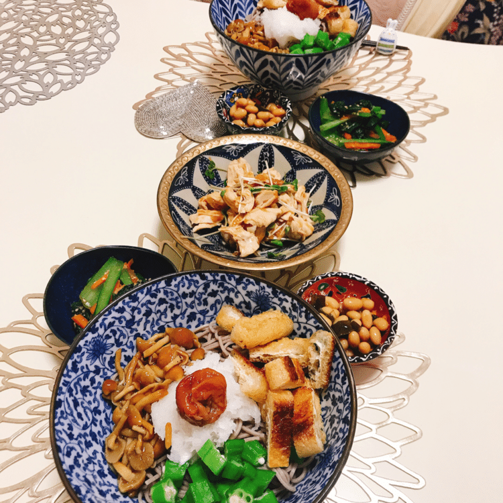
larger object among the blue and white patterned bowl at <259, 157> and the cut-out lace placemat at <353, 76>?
cut-out lace placemat
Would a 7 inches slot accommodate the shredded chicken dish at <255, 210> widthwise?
Yes
